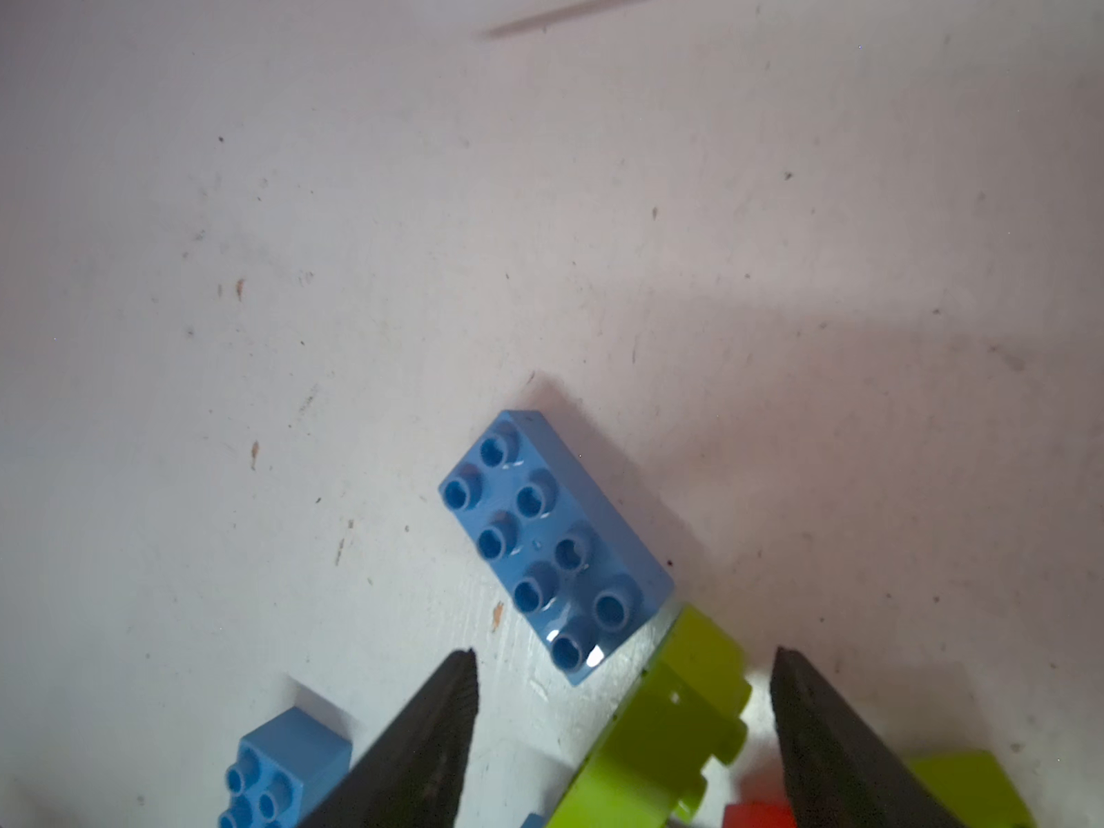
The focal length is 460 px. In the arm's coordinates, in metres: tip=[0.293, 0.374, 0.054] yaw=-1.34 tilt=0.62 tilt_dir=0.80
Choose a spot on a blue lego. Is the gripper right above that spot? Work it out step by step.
Blue lego: at (556, 547)
Where the gripper would land: (644, 636)
Error right in the picture ≈ -0.021 m
Error up in the picture ≈ 0.019 m
Picture right, in the arm's axes = (cos(yaw), sin(yaw)) = (cos(-1.34), sin(-1.34)) = (0.229, -0.973)
Picture up, in the arm's axes = (-sin(yaw), cos(yaw)) = (0.973, 0.229)
Move = error right · picture right + error up · picture up = -0.021 · (0.229, -0.973) + 0.019 · (0.973, 0.229) = (0.014, 0.025) m
Target = tip + move = (0.293, 0.374) + (0.014, 0.025) = (0.307, 0.399) m
Length of the move = √(0.014² + 0.025²) = 0.029 m
Lined up (within 0.02 m)? 0.029 ≥ 0.02, so no
